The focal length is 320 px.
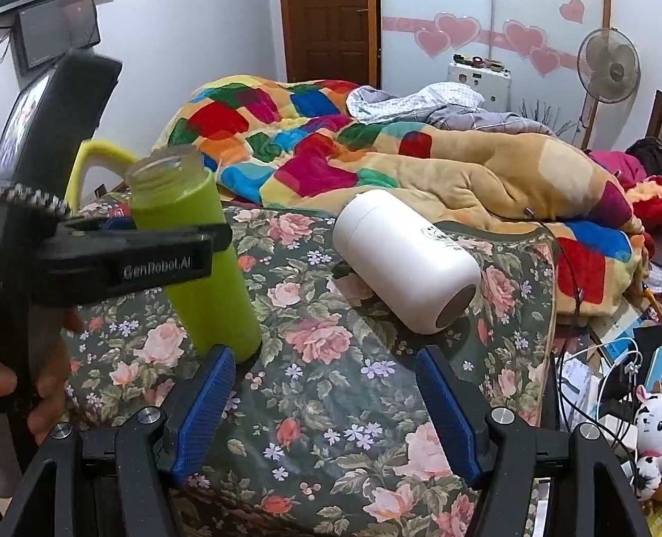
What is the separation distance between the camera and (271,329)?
0.309 meters

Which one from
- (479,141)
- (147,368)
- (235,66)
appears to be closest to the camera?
(147,368)

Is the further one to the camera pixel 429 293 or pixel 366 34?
pixel 366 34

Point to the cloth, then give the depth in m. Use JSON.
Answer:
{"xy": [332, 447], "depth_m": 0.227}

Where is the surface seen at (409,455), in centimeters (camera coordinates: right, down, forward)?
(6.2, 14.6, 21.7)

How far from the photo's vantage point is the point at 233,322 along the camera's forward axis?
0.245 meters

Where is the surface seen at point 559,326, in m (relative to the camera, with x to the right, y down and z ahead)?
(0.391, 0.097, 0.444)

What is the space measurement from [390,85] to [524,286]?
6.521 feet

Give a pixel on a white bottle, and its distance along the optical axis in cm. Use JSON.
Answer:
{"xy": [408, 267], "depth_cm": 25.5}

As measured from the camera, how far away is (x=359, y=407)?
9.82 inches

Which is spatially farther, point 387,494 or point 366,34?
point 366,34

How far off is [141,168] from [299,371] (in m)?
0.207

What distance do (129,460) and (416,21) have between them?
2272mm

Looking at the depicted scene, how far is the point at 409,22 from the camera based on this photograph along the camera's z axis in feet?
5.145

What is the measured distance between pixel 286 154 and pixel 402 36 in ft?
5.117

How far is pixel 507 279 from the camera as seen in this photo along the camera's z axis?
36.6 centimetres

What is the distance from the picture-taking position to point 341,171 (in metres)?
0.698

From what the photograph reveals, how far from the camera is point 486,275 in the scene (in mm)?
360

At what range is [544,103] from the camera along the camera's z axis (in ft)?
5.086
